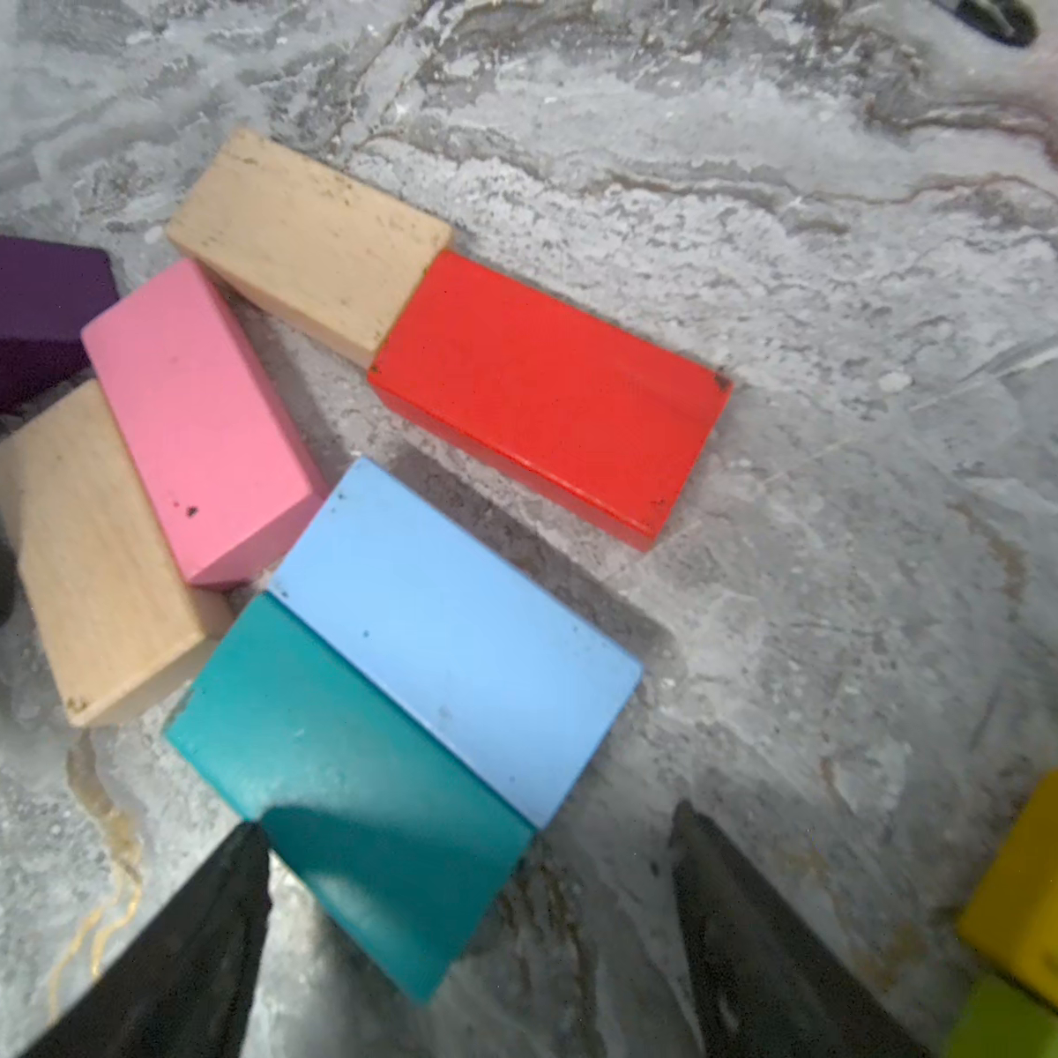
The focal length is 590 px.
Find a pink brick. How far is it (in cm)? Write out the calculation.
Pixel: (234, 487)
Opposite edges: (134, 462), (274, 389)
Span in the image = √((274 − 134)² + (462 − 389)²) = 158 px
Actual span ≈ 2.9 cm
Depth = focal length × actual span ÷ span in the image = 590 × 2.9 ÷ 158 = 10.8 cm
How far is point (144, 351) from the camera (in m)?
0.118
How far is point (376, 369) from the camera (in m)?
0.110
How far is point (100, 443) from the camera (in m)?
0.115
